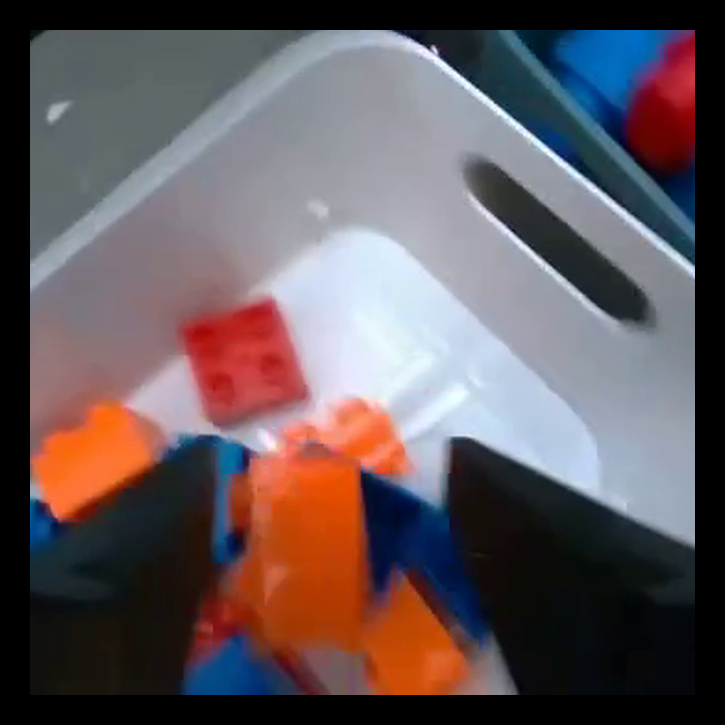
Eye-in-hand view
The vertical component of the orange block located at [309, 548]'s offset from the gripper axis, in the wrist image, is 1.0 inches down.
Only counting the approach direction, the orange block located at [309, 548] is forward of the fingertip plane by 0.5 inches.
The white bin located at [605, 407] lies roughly 4.1 inches from the fingertips.
